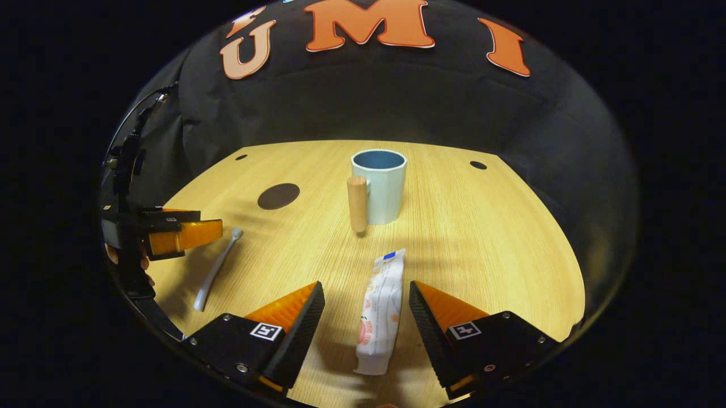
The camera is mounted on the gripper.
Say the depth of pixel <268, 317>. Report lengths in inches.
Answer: about 3.1in
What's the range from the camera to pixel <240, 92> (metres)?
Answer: about 0.438m
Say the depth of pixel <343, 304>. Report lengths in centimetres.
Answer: about 16.7cm
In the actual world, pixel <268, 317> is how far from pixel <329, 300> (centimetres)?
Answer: about 10.0cm
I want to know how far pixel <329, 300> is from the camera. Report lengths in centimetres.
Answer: about 17.0cm
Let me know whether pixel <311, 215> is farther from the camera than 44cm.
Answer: no
